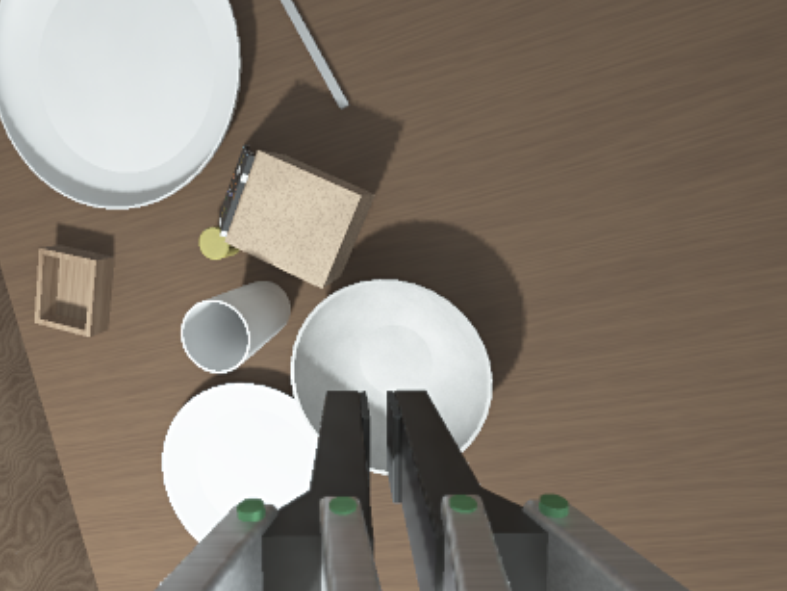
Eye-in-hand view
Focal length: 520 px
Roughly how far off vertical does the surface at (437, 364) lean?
81°
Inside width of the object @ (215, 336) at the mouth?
5.7 centimeters
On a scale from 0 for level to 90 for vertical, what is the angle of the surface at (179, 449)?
24°
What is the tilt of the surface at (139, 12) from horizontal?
0°
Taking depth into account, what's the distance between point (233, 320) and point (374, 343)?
13.7 centimeters
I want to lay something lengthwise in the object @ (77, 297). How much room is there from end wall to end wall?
6.9 centimeters
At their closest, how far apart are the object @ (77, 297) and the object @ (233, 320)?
14.3 centimeters
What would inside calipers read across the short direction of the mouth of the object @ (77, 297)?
5.6 centimeters
